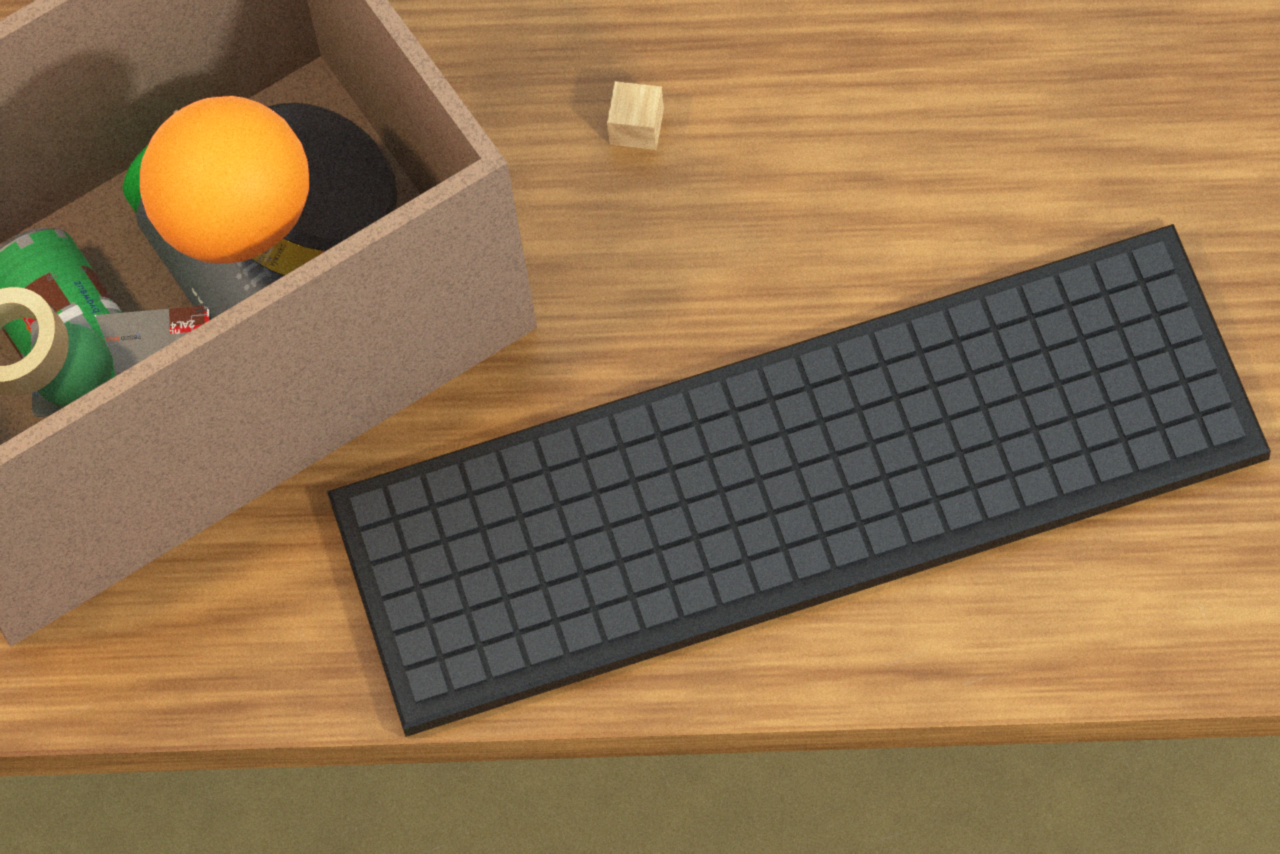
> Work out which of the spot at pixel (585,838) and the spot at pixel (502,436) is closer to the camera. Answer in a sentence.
Depth-wise, of the spot at pixel (585,838) and the spot at pixel (502,436), the nearer is the spot at pixel (502,436).
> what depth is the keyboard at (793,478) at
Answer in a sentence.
Relative to the camera, the keyboard at (793,478) sits at a depth of 2.08 m.
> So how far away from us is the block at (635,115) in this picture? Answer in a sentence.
The z-distance from the camera to the block at (635,115) is 2.16 m.
